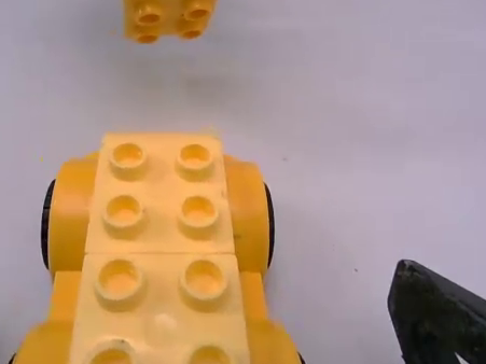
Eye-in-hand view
(1) In the camera image, which way does the gripper travel when it goes straight from the black wheel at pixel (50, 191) over to the block at pixel (157, 201): right or left?
Solution: Right.
(2) Which side of the black wheel, left or right in the camera view, faces away from the block at pixel (157, 201)?
Solution: Left.
